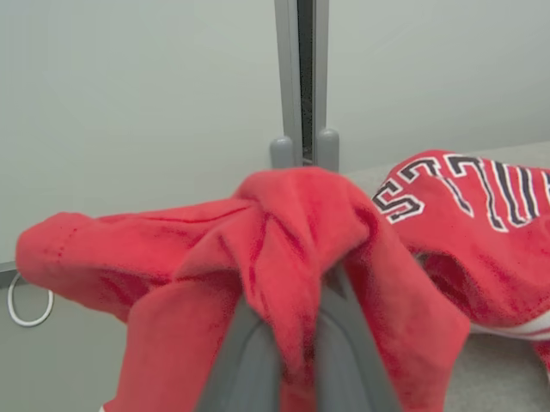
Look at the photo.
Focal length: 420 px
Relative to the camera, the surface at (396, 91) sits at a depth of 68 cm.
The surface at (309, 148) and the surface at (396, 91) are 17 cm apart.
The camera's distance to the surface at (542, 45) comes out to 66 cm.
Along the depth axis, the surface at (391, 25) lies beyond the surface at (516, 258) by 41 cm.
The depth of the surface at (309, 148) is 73 cm.
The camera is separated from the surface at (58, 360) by 68 cm.
